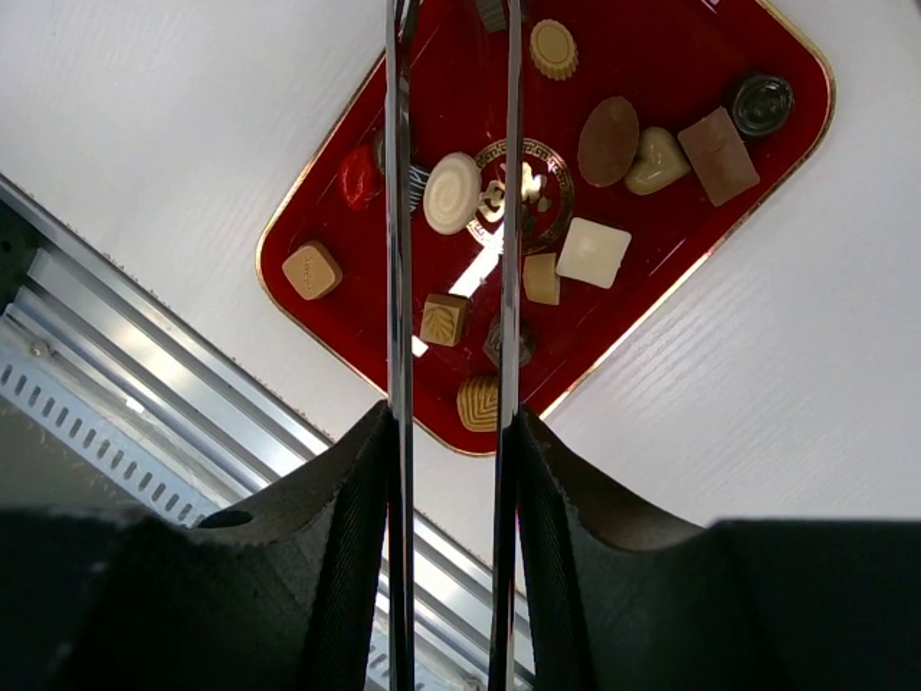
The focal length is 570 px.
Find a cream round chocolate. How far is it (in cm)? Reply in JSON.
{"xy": [452, 190], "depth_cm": 26.3}
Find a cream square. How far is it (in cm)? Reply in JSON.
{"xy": [593, 252], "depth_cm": 25.6}
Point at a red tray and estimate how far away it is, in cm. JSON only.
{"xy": [669, 56], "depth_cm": 24.1}
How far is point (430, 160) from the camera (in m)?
0.272
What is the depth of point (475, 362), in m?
0.299
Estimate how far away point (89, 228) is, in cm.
31.7
